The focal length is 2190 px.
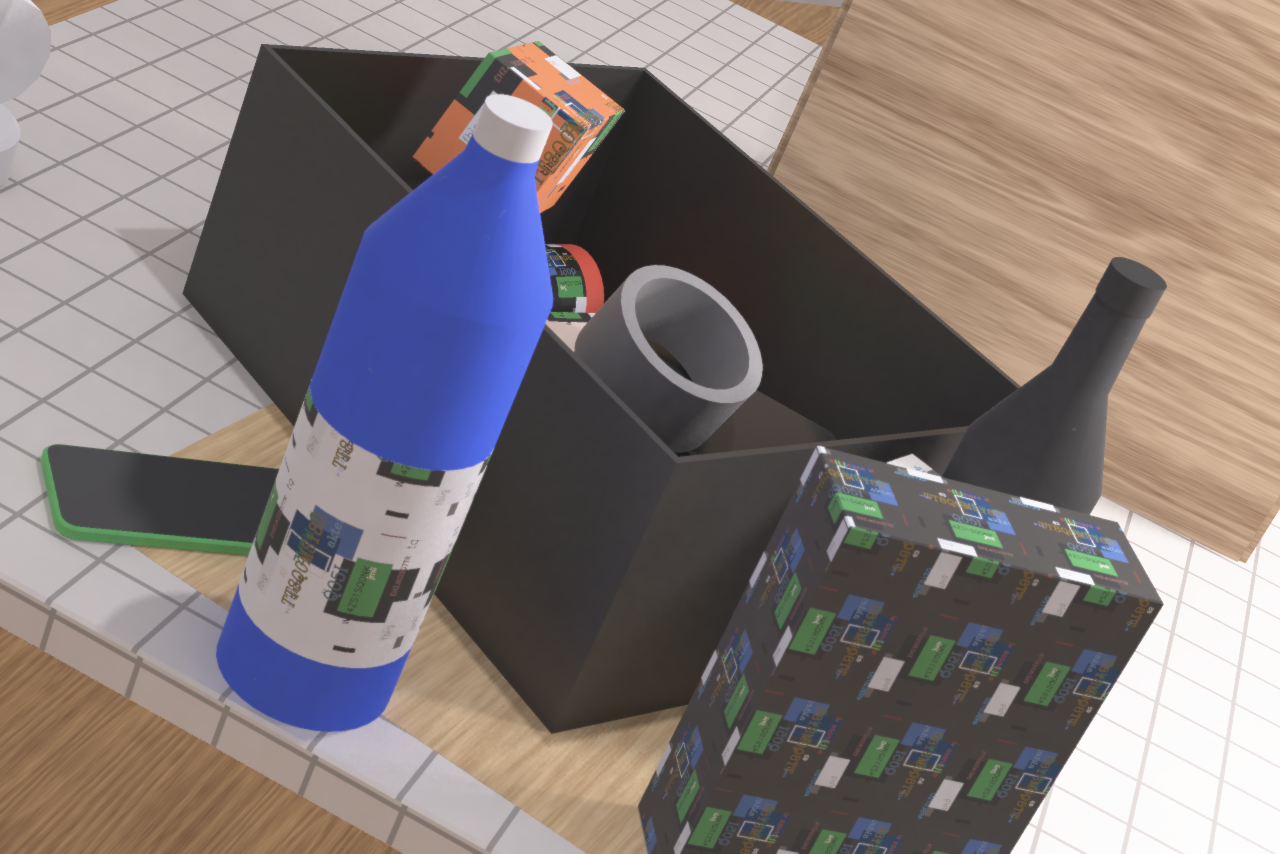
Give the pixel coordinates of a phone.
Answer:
(155, 499)

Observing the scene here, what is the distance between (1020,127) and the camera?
1481 mm

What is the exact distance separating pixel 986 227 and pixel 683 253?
0.758ft

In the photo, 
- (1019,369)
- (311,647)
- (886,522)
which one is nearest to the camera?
(886,522)

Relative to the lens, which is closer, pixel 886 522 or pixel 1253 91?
pixel 886 522

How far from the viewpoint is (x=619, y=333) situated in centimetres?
117.4

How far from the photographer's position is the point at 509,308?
3.048 feet

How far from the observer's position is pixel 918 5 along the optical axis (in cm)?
146.7

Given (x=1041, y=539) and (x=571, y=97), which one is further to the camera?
(x=571, y=97)

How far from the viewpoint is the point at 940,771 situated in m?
1.004

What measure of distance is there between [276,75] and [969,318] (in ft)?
1.807

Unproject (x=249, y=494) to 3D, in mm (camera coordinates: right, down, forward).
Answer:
(-207, 36, 1157)

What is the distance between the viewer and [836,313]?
1.333 meters

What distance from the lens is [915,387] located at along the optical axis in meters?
1.291

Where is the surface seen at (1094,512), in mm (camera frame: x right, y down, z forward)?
(321, 60, 1543)

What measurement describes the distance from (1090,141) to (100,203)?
65.2 centimetres

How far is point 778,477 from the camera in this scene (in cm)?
107.8

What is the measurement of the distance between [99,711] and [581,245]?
84.7 cm
